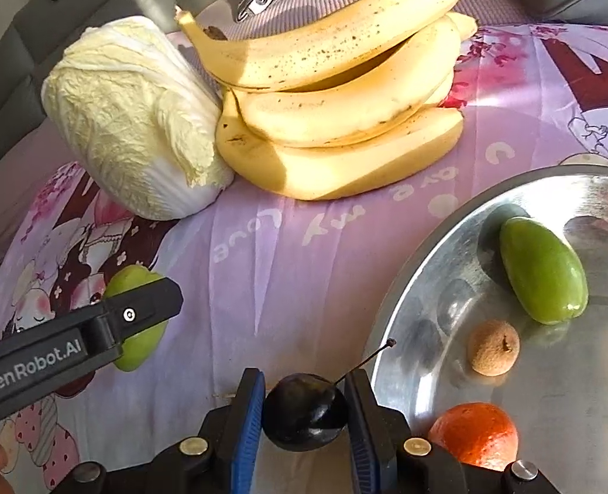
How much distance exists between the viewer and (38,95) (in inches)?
44.29

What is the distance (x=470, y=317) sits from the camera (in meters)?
0.164

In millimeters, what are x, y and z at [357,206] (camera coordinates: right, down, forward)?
(35, -26, 231)

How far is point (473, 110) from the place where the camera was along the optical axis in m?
0.235

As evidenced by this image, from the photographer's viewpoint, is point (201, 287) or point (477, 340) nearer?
point (477, 340)

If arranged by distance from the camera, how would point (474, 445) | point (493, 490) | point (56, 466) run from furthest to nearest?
point (56, 466) → point (474, 445) → point (493, 490)

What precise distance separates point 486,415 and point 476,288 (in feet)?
0.233

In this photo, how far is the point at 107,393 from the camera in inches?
9.20

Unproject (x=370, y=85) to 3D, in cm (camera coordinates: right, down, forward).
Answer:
(4.0, -9.8, 19.9)

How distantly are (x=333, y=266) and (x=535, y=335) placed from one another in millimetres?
121

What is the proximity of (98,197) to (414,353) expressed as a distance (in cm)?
40.3

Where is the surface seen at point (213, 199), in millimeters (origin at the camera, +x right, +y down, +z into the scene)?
(-74, -40, 286)

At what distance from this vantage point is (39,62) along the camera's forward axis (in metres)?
1.042

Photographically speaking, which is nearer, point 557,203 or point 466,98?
point 557,203

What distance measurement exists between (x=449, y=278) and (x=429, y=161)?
9.4 cm

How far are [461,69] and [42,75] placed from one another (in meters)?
1.585

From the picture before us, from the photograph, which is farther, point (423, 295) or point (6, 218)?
point (6, 218)

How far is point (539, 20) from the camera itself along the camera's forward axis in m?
0.280

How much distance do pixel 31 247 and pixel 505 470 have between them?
572mm

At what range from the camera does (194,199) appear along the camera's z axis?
0.867 feet

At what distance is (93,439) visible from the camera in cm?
21.5

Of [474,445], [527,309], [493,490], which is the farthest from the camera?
[527,309]

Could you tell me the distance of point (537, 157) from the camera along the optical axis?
192 millimetres
